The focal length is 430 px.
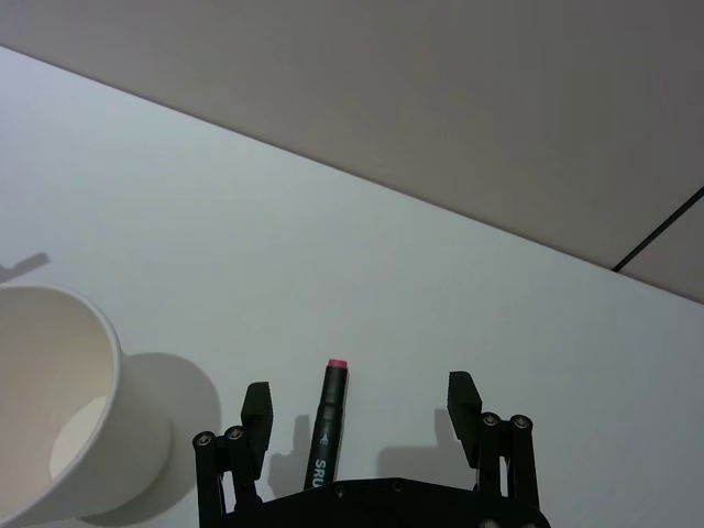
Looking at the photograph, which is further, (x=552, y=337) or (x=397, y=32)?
(x=552, y=337)

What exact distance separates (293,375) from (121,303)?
0.137m

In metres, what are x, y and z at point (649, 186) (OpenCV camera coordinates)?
(0.174, -0.045, 0.249)

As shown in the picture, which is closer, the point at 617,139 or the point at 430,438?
the point at 617,139

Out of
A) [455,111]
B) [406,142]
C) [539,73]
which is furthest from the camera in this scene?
[406,142]

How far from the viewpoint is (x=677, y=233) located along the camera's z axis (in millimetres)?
269

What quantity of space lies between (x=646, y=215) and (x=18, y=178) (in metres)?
0.461

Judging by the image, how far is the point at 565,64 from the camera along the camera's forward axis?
8.44 inches

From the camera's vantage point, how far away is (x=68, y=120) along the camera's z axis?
0.370 meters

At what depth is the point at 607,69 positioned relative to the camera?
20.8cm

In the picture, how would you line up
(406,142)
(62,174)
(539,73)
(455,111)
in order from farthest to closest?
(62,174)
(406,142)
(455,111)
(539,73)

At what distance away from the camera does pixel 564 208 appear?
28.9 cm

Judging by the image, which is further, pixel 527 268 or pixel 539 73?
pixel 527 268

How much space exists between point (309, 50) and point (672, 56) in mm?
193

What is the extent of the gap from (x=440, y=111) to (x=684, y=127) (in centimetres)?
12.7

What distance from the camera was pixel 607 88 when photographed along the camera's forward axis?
8.47 inches

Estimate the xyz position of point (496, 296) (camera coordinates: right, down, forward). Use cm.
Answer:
(10.5, 2.3, 31.1)

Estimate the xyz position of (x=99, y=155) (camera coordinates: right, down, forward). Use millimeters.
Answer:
(-209, -91, 357)

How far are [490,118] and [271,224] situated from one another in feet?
0.567

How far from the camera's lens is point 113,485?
18.4cm

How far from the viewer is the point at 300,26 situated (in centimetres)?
26.2

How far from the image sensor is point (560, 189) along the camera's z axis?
0.279m

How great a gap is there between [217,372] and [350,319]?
96mm
